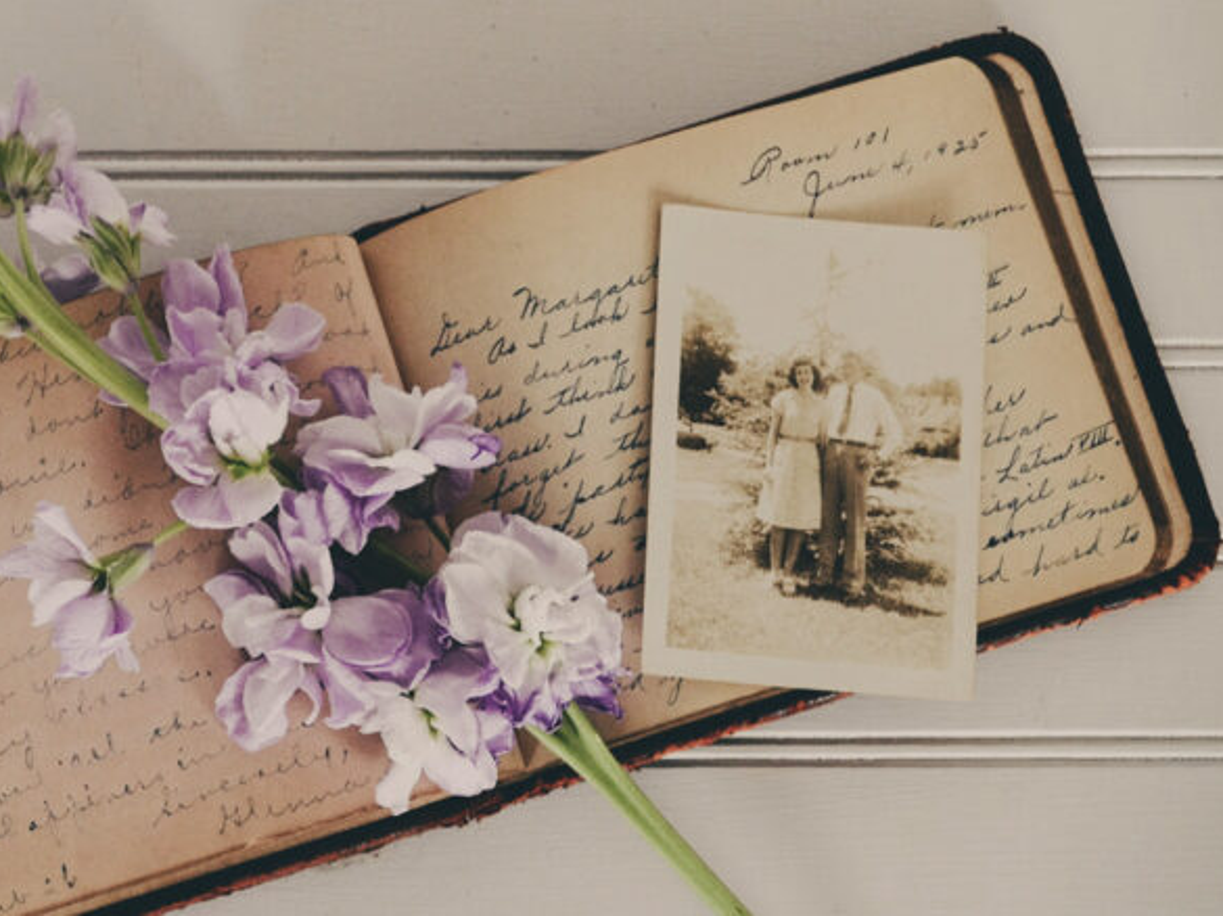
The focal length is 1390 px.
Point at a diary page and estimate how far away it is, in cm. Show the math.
Location: (596, 329)
Endpoints: (371, 277), (1090, 367)
Size in the image = sqrt((1090 - 371)^2 + (367 - 277)^2) = 725 px
Real size ≈ 14.5 cm
Distance from the camera = focal length * real size / size in the image = 1390 * 14.5 / 725 = 27.8 cm
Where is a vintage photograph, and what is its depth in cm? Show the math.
Location: (814, 454)
Endpoints: (810, 222), (818, 684)
Size in the image = sqrt((818 - 810)^2 + (684 - 222)^2) = 462 px
Real size ≈ 9.2 cm
Distance from the camera = focal length * real size / size in the image = 1390 * 9.2 / 462 = 27.7 cm
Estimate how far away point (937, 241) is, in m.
0.279
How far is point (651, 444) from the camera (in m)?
0.278
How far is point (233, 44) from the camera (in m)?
0.300
